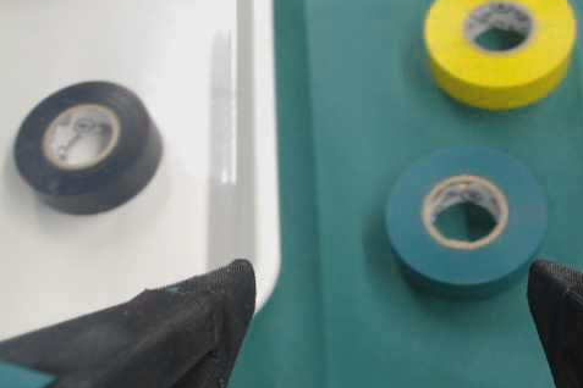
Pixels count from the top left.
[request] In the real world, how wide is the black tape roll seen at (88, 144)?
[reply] 65 mm
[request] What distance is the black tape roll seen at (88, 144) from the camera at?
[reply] 394 mm
